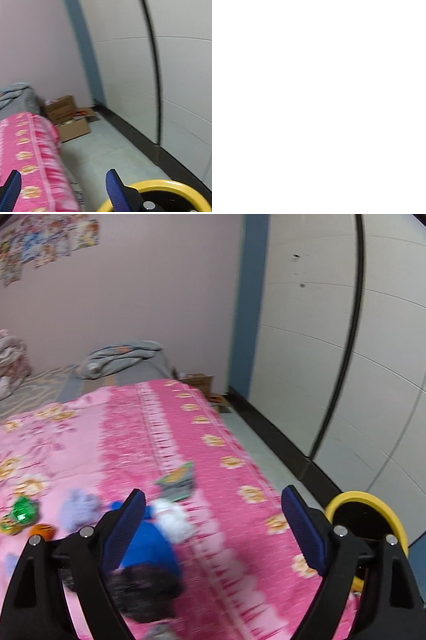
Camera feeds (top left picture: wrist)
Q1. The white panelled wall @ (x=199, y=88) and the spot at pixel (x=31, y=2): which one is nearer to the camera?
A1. the white panelled wall @ (x=199, y=88)

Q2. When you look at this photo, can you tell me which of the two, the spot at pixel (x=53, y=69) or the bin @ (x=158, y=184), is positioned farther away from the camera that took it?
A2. the spot at pixel (x=53, y=69)

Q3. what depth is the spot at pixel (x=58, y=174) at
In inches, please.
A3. 17.3 inches

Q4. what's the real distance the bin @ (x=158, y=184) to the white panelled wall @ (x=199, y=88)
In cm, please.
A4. 43.6 centimetres

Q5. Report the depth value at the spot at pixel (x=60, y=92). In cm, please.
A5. 179.2 centimetres

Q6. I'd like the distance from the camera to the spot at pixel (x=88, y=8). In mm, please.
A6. 1160 millimetres

